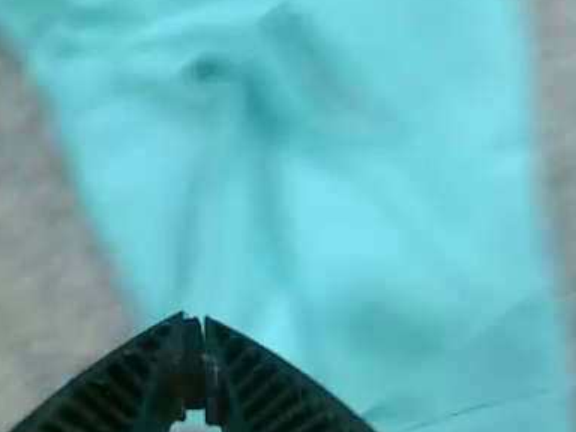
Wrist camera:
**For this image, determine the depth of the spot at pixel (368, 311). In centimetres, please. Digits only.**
19.9

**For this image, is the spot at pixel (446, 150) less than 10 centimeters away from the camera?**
no

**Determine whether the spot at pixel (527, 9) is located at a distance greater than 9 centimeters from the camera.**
yes

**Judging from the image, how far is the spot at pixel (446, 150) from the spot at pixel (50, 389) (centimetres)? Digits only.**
14.9

